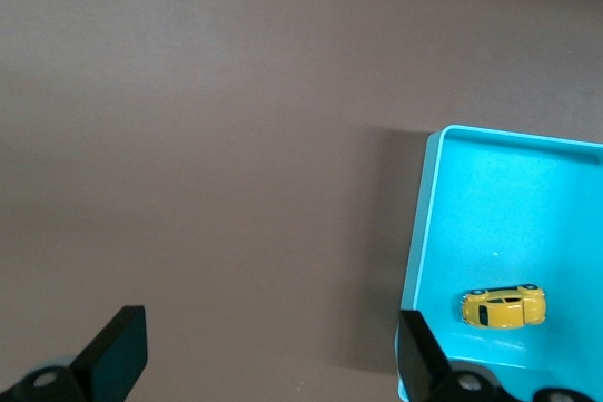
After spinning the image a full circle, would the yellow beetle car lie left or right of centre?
right
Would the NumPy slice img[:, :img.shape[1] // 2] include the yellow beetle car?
no
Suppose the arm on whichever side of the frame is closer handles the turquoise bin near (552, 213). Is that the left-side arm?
no
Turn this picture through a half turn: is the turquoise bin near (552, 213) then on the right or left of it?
left
